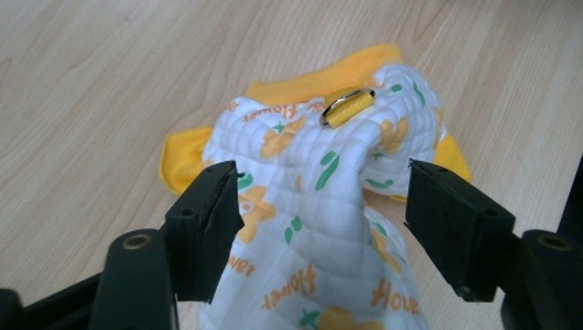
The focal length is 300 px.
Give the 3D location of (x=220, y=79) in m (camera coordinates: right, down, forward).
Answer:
(-0.053, -0.064, 0.222)

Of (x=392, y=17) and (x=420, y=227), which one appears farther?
(x=392, y=17)

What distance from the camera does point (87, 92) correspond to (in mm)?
224

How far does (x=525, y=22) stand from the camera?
0.730ft

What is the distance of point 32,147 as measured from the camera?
0.706 ft

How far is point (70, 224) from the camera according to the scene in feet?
0.660

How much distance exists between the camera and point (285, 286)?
0.309ft

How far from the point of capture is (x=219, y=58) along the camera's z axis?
22.6cm

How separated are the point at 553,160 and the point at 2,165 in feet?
1.257

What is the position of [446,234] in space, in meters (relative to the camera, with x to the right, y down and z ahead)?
(0.042, 0.019, 0.081)

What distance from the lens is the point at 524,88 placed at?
21.0cm

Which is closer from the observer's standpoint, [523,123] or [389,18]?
[523,123]

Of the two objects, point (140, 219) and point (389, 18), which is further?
point (389, 18)

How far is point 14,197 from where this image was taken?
207 mm

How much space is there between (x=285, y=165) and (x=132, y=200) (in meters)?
0.131

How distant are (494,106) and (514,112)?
1.4cm

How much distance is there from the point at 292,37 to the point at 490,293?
0.681 ft
